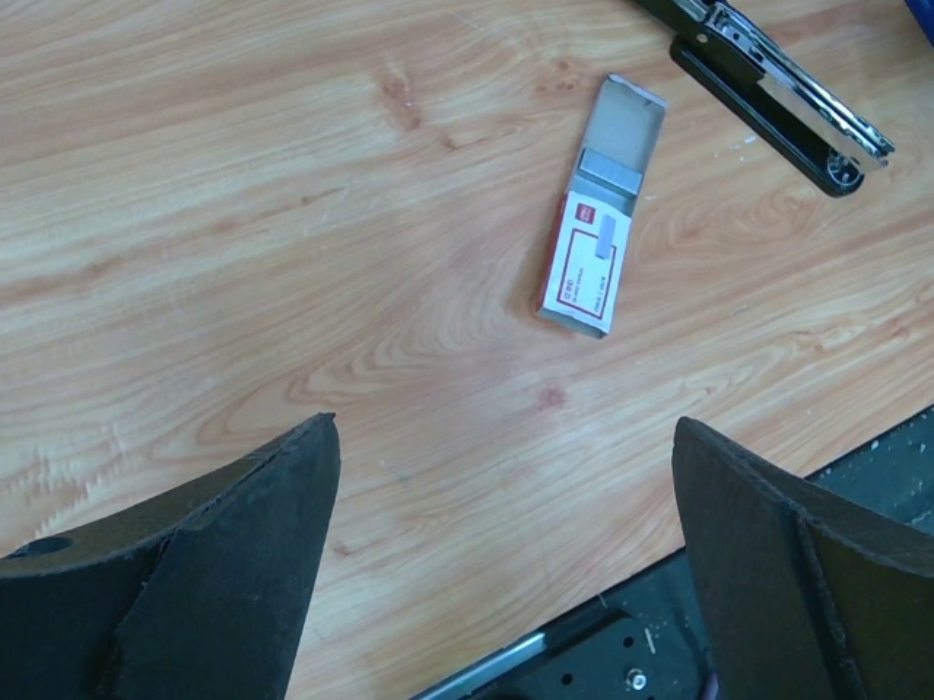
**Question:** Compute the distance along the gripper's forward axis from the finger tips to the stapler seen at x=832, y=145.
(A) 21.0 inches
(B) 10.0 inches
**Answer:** B

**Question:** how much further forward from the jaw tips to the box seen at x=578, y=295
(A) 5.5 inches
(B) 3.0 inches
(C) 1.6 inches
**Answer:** A

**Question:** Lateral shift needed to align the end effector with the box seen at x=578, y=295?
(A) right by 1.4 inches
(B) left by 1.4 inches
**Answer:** A

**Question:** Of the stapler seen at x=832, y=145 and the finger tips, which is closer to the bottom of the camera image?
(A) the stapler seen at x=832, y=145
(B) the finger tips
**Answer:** B

